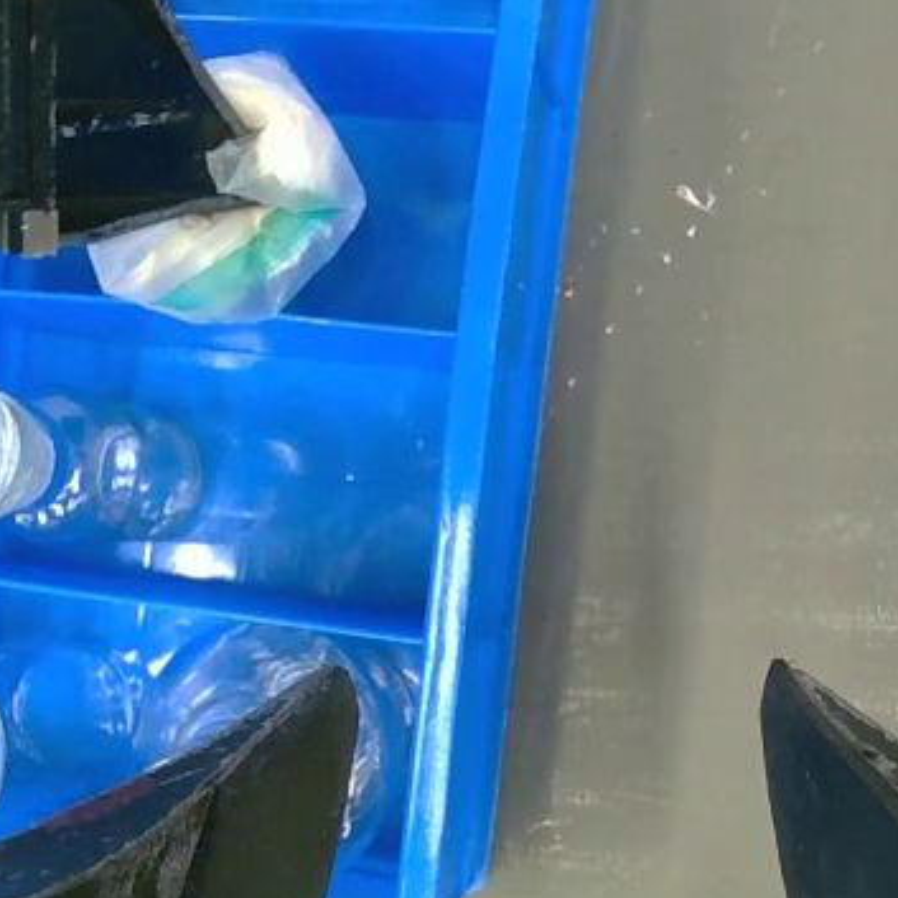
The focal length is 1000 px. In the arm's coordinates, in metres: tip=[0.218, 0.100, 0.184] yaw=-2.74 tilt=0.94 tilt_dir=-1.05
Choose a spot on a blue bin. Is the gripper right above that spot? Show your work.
Blue bin: pixel (438, 47)
Going straight down, the gripper lands at: (649, 648)
Error right in the picture ≈ -0.056 m
Error up in the picture ≈ 0.173 m
Picture right, in the arm's axes = (cos(yaw), sin(yaw)) = (cos(-2.74), sin(-2.74)) = (-0.920, -0.391)
Picture up, in the arm's axes = (-sin(yaw), cos(yaw)) = (0.391, -0.920)
Move = error right × picture right + error up × picture up = -0.056 × (-0.920, -0.391) + 0.173 × (0.391, -0.920) = (0.119, -0.137) m
Goal = tip + move = (0.218, 0.100) + (0.119, -0.137) = (0.337, -0.037) m
Distance to move = √(0.119² + (-0.137)²) = 0.181 m
Lined up (within 0.02 m)? 0.181 ≥ 0.02, so no
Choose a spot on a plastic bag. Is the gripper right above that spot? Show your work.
Plastic bag: pixel (230, 265)
Going straight down, the gripper lands at: (649, 648)
Error right in the picture ≈ -0.104 m
Error up in the picture ≈ 0.102 m
Picture right, in the arm's axes = (cos(yaw), sin(yaw)) = (cos(-2.74), sin(-2.74)) = (-0.920, -0.391)
Picture up, in the arm's axes = (-sin(yaw), cos(yaw)) = (0.391, -0.920)
Move = error right × picture right + error up × picture up = -0.104 × (-0.920, -0.391) + 0.102 × (0.391, -0.920) = (0.136, -0.053) m
Goal = tip + move = (0.218, 0.100) + (0.136, -0.053) = (0.354, 0.047) m
Distance to move = √(0.136² + (-0.053)²) = 0.146 m
Lined up (within 0.02 m)? 0.146 ≥ 0.02, so no
